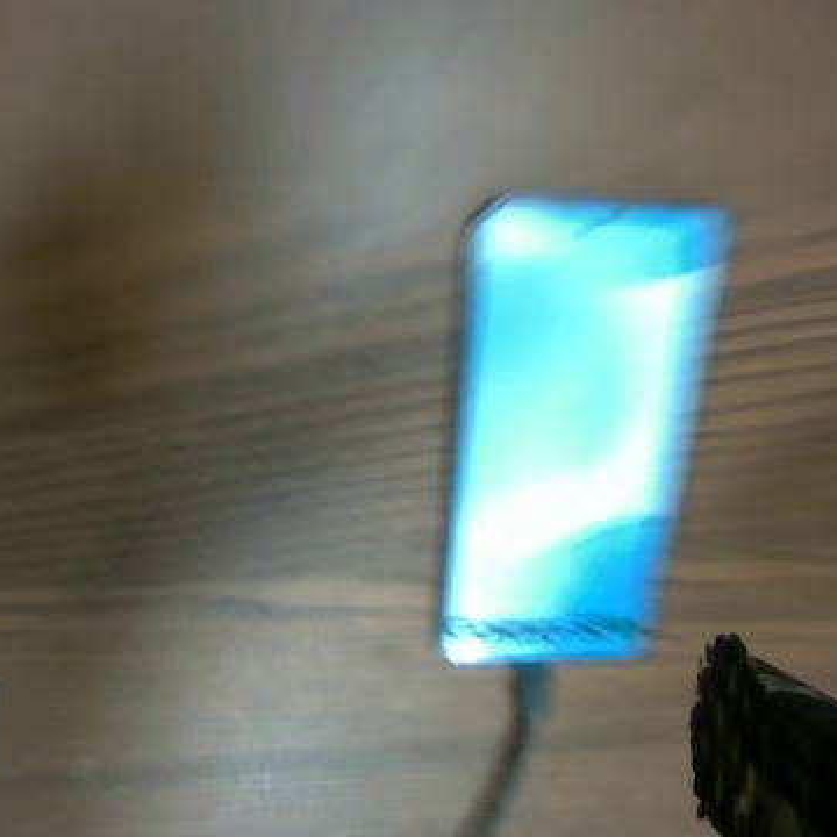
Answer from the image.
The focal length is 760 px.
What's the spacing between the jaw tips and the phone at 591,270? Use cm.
17cm.
